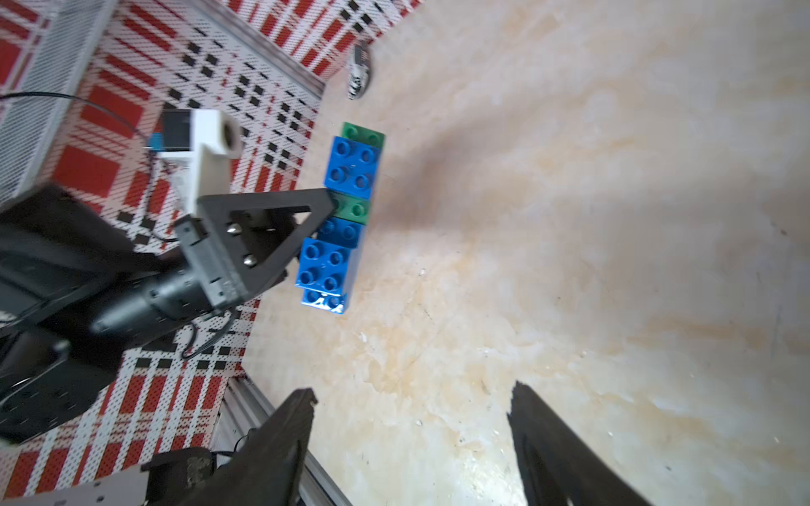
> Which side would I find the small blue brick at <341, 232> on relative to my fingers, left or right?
left
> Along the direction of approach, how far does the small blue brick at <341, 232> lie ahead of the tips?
about 12.7 cm
